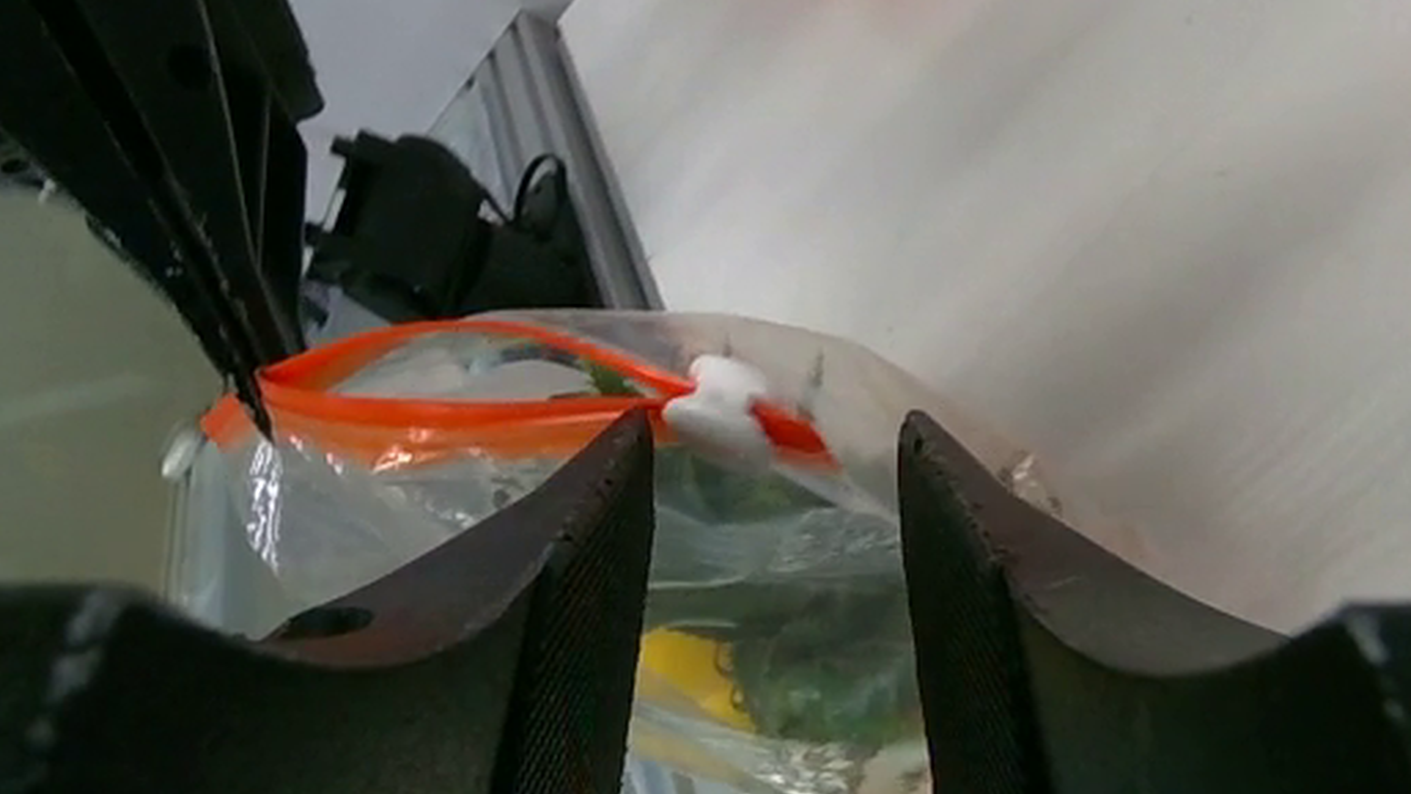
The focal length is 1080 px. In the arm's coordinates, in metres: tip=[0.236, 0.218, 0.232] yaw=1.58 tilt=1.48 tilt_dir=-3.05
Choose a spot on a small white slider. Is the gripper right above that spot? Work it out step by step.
Small white slider: pixel (720, 402)
Spot straight below the gripper: (793, 439)
Error right in the image ≈ -0.007 m
Error up in the image ≈ 0.006 m
Image right, in the arm's axes = (cos(yaw), sin(yaw)) = (cos(1.58), sin(1.58)) = (-0.009, 1.000)
Image up, in the arm's axes = (-sin(yaw), cos(yaw)) = (-1.000, -0.009)
Move = error right × image right + error up × image up = -0.007 × (-0.009, 1.000) + 0.006 × (-1.000, -0.009) = (-0.006, -0.007) m
New position = tip + move = (0.236, 0.218) + (-0.006, -0.007) = (0.230, 0.211) m
Distance to move = √((-0.006)² + (-0.007)²) = 0.009 m
Lined up (within 0.02 m)? 0.009 < 0.02, so yes
